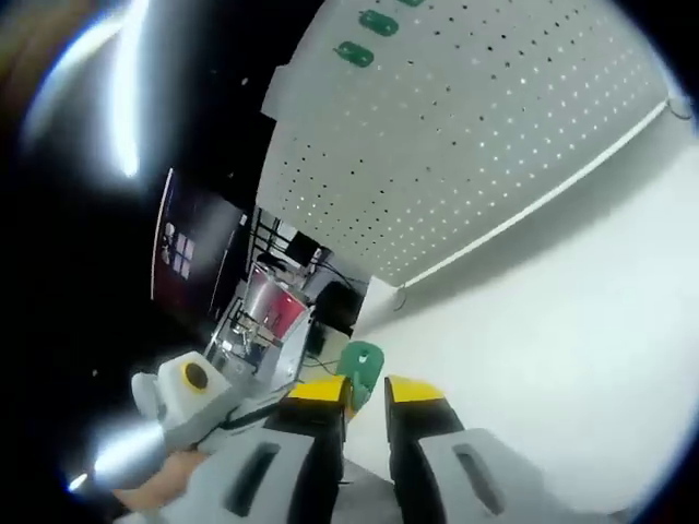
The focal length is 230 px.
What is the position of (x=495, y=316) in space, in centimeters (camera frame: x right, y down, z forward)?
(16.4, 6.0, 25.0)

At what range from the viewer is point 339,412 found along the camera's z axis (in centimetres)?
7.2

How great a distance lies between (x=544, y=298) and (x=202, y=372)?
0.33 meters

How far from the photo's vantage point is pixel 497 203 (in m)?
0.28

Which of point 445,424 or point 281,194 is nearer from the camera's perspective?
point 445,424

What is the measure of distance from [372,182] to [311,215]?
0.14 meters

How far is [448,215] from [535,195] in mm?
140

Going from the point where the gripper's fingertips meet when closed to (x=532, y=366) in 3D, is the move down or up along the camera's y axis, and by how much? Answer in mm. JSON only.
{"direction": "down", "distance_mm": 42}

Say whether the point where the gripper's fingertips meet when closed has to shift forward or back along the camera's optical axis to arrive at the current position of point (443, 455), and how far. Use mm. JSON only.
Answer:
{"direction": "back", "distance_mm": 83}

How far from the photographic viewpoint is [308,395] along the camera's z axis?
0.08 metres

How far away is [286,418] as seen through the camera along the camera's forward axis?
6.3 centimetres

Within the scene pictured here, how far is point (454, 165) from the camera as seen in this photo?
261 millimetres

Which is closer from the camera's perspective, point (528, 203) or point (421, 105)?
point (421, 105)

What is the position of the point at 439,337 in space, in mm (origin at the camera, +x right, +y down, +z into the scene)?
(114, 105, 323)

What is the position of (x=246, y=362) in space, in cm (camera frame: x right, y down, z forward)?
(-254.9, 207.0, 425.3)

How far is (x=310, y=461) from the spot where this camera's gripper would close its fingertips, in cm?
8.6

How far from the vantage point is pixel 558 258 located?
19.5 cm

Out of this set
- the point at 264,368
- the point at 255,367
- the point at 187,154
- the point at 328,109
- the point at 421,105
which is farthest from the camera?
the point at 255,367

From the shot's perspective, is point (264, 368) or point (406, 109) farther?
point (264, 368)

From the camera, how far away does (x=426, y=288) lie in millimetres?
431

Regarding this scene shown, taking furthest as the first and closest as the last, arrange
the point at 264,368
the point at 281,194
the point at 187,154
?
the point at 264,368 > the point at 187,154 > the point at 281,194

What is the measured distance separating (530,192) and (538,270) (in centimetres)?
11.2

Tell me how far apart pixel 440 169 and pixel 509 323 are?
0.21 meters

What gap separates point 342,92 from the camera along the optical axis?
8.76 inches

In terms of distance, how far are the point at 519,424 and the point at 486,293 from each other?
0.18 metres

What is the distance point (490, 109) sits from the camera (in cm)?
18.6

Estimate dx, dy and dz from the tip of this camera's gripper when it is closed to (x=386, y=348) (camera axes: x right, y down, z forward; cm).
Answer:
(3.4, 10.6, 31.3)
